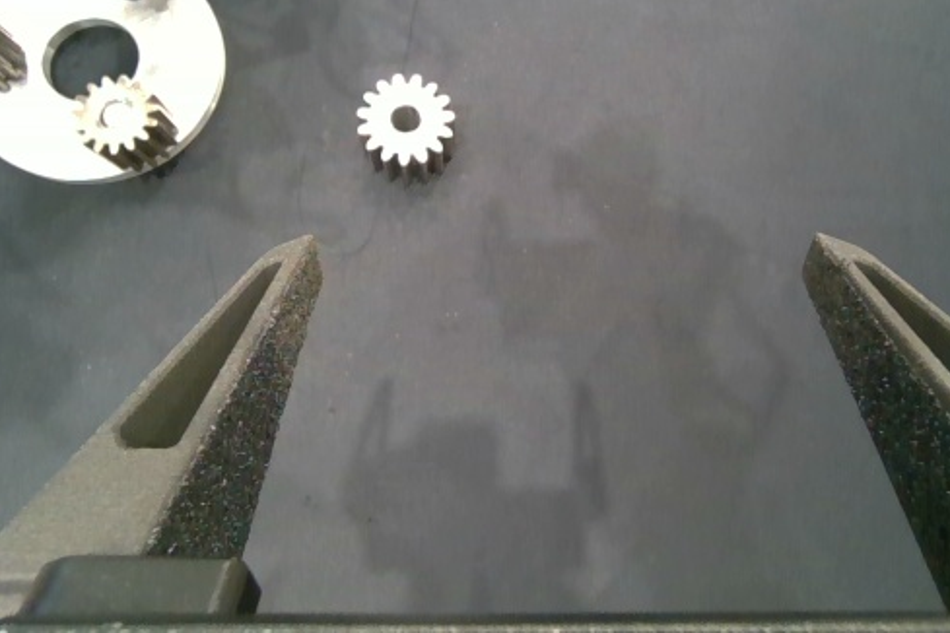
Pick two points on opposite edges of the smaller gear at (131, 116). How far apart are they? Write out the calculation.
True size: about 3.8 cm
Opposite edges: (101, 154), (150, 94)
Size in the image = sqrt((150 - 101)^2 + (154 - 94)^2) = 77 px
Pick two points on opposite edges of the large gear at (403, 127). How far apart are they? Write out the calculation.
True size: about 4.8 cm
Opposite edges: (360, 127), (451, 127)
Size in the image = 451 - 360 = 91 px
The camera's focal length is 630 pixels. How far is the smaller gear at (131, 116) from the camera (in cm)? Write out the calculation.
Depth = focal length * true size / size in the image = 630 * 3.8 / 77 = 31.1 cm
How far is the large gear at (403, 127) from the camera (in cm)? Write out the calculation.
Depth = focal length * true size / size in the image = 630 * 4.8 / 91 = 33.2 cm
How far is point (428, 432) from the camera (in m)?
0.325
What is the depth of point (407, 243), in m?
0.344
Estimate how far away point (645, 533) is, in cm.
32.4
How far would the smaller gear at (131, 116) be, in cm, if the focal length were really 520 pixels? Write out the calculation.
Depth = focal length * true size / size in the image = 520 * 3.8 / 77 = 25.7 cm
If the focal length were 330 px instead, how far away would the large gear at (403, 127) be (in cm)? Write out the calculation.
Depth = focal length * true size / size in the image = 330 * 4.8 / 91 = 17.4 cm
